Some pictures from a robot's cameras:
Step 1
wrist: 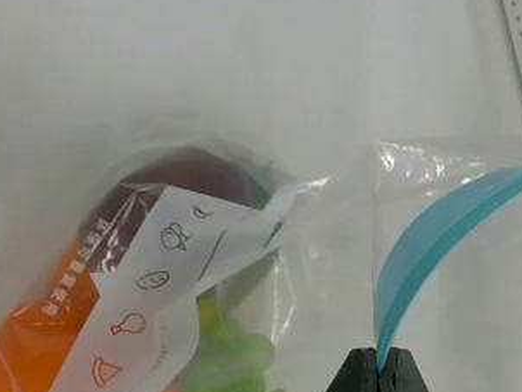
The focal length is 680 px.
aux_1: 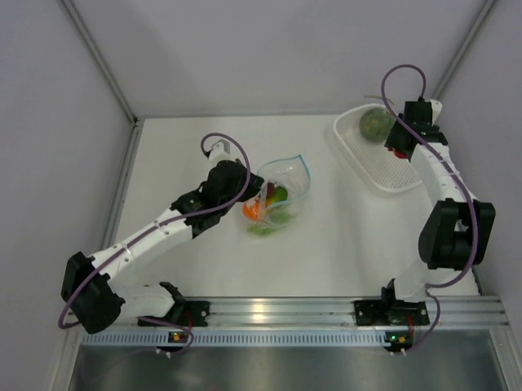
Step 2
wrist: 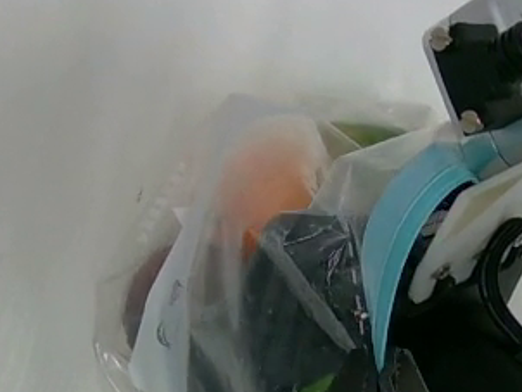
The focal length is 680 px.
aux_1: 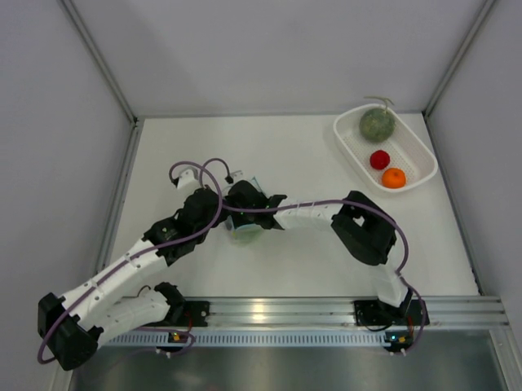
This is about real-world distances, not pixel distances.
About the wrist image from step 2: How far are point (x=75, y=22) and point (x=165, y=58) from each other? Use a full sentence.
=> Taking depth into account, point (x=75, y=22) and point (x=165, y=58) are 3.8 cm apart.
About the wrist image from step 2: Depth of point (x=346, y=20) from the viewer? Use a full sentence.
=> The range from the camera to point (x=346, y=20) is 35.5 cm.
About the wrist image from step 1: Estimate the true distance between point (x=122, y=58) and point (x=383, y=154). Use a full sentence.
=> In the real scene, point (x=122, y=58) and point (x=383, y=154) are separated by 16.3 cm, point to point.
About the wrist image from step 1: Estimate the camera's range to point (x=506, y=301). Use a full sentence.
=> Point (x=506, y=301) sits 46.4 cm from the camera.
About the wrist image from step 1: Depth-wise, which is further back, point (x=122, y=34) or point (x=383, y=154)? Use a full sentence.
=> Between point (x=122, y=34) and point (x=383, y=154), the one lying at greater depth is point (x=383, y=154).
